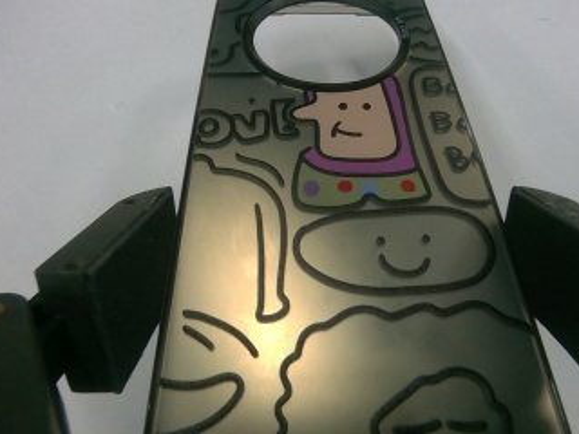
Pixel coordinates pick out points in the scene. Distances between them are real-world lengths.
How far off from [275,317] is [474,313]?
40mm

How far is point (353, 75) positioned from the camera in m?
0.170

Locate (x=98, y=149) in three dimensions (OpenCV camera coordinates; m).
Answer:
(-0.083, -0.030, 0.177)

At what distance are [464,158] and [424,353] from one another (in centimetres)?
4.9

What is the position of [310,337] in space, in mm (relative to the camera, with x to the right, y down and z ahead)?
(4, 23, 76)

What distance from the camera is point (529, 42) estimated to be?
16.1cm

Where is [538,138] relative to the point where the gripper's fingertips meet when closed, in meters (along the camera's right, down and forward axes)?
(0.078, -0.036, 0.031)

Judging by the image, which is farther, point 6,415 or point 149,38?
point 149,38

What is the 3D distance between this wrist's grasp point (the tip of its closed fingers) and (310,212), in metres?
0.027

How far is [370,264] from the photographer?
0.266 feet

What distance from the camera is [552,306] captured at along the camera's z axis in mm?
75

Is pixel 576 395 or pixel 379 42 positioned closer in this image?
pixel 576 395

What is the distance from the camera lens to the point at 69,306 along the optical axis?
2.53 inches

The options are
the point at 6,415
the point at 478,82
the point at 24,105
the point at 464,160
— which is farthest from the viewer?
the point at 24,105

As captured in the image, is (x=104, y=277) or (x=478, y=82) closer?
(x=104, y=277)

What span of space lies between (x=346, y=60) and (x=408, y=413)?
5.85 inches

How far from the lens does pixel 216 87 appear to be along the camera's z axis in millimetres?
111

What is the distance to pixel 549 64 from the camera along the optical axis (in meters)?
0.155

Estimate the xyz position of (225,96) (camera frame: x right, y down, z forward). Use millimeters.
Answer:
(-17, -33, 109)

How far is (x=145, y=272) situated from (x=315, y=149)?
0.048 meters

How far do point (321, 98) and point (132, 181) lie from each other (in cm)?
9.6

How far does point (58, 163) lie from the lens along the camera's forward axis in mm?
177

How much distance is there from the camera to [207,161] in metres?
0.097

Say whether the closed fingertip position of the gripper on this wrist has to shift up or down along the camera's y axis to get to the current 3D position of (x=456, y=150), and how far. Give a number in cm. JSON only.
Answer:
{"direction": "up", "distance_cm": 2.3}

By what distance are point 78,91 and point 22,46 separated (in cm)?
5.5

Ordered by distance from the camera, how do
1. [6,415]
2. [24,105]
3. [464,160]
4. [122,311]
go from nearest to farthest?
[6,415] < [122,311] < [464,160] < [24,105]

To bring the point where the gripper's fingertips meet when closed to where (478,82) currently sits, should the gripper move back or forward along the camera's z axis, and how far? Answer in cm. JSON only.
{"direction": "forward", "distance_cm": 4.6}
